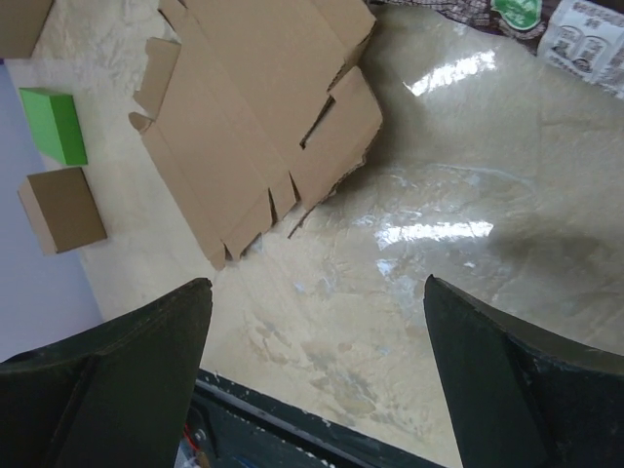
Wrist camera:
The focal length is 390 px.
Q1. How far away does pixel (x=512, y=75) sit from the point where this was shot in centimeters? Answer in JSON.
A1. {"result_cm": 13.5}

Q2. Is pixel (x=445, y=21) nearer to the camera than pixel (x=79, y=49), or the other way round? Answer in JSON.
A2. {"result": "pixel (x=445, y=21)"}

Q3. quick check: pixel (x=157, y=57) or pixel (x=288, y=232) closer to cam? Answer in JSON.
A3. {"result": "pixel (x=288, y=232)"}

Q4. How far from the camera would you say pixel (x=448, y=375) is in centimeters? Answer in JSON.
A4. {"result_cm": 12.1}

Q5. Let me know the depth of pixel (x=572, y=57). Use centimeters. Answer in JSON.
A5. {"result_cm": 10.8}

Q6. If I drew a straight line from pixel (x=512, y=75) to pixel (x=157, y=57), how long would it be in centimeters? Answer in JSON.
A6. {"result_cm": 26.2}

